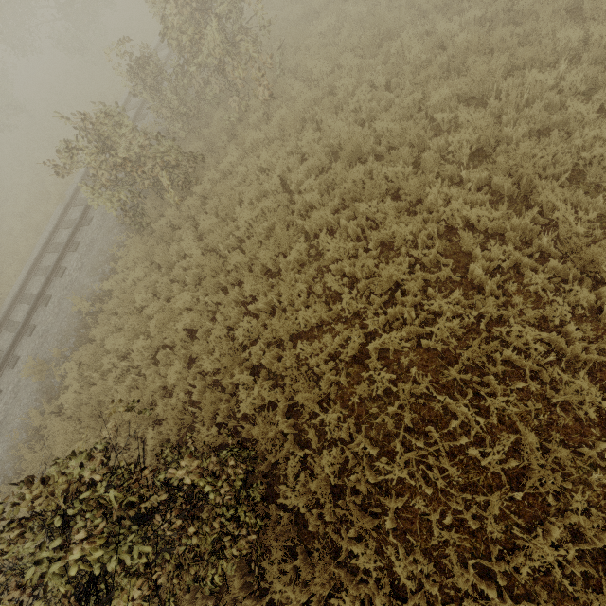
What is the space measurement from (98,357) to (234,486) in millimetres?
6108

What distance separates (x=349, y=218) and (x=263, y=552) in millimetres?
6749

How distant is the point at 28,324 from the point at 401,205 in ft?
38.8

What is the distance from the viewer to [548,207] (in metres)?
5.38

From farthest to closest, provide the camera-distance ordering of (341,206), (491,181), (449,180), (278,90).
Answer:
1. (278,90)
2. (341,206)
3. (449,180)
4. (491,181)

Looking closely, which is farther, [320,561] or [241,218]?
[241,218]

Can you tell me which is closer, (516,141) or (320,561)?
(320,561)

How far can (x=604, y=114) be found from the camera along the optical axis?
221 inches

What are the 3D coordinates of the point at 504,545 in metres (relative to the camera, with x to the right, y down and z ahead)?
(2.65, 3.20, 3.99)

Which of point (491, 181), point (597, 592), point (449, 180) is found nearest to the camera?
point (597, 592)

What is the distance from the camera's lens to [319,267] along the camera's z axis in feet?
22.7

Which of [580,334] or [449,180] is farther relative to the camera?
[449,180]

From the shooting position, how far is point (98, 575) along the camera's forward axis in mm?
2793

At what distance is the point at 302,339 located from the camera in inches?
251

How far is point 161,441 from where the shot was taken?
22.1 ft

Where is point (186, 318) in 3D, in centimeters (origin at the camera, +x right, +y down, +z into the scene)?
(-291, 39, 754)

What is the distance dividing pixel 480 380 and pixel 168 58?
58.4 ft

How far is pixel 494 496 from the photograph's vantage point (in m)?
4.06

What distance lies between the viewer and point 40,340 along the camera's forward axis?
31.0 ft

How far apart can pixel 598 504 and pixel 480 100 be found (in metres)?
7.74

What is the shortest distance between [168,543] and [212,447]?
9.03ft

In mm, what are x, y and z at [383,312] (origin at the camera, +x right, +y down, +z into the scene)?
(1571, 193, 5879)

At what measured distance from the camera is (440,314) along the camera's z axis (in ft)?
17.8
